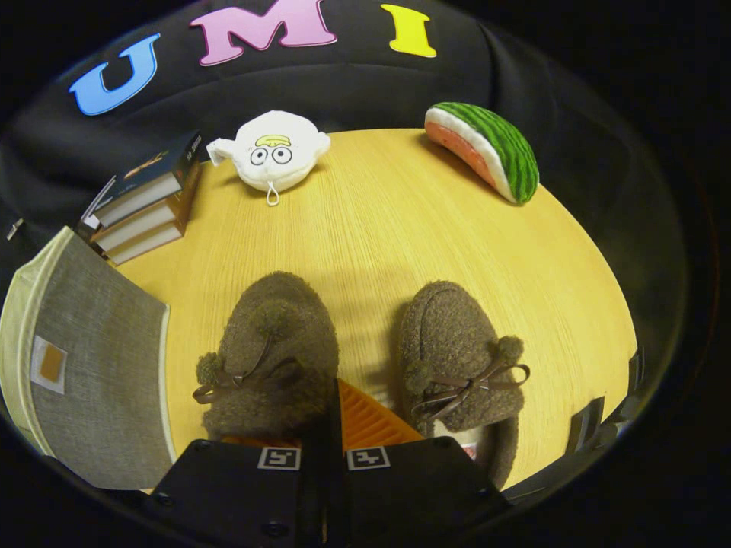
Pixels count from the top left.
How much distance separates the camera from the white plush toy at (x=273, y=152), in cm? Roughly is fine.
roughly 31 cm
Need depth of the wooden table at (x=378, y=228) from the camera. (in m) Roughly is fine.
roughly 0.31 m
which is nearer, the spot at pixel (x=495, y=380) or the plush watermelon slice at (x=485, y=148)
the spot at pixel (x=495, y=380)
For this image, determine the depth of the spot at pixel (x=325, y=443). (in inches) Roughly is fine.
roughly 3 in
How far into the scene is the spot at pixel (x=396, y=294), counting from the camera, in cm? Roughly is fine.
roughly 26 cm
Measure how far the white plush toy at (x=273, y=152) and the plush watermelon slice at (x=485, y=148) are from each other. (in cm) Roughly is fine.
roughly 32 cm
